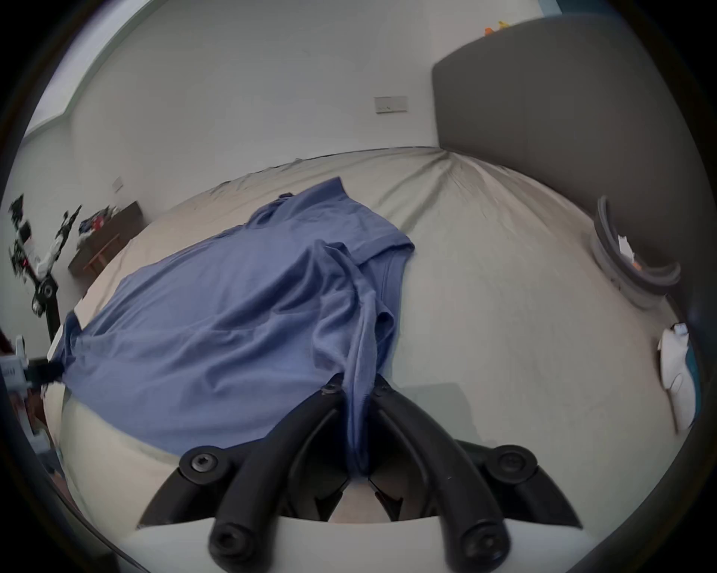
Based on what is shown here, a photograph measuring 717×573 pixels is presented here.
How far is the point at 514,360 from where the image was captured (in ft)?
0.383

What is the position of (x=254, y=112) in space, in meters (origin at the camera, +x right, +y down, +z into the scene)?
(-0.583, -0.971, 0.821)

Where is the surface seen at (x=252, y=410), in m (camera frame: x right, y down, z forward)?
(-0.071, 0.083, 0.115)

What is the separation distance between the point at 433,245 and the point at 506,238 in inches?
4.03

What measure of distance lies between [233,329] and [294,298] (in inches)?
2.55

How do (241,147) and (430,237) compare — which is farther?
(241,147)

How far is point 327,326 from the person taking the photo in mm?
150

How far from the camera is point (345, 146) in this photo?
1015mm

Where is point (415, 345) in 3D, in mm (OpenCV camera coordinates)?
(40, 41, 143)

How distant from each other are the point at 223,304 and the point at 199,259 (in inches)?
7.07

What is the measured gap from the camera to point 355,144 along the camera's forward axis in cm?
101.2

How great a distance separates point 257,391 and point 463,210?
34.4 cm

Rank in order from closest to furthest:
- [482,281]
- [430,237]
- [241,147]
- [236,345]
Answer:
[236,345], [482,281], [430,237], [241,147]

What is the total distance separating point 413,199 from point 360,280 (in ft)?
0.781

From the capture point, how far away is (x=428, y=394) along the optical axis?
115 millimetres

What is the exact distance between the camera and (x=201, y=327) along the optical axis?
6.65 inches

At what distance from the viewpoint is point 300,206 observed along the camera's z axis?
355mm

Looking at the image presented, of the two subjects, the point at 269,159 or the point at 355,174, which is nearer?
the point at 355,174

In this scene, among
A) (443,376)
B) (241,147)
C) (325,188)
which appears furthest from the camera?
(241,147)

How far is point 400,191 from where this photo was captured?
37.8 centimetres

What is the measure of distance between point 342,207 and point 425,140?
1045 millimetres

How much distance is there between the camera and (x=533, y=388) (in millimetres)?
98

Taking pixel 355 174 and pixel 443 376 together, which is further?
pixel 355 174
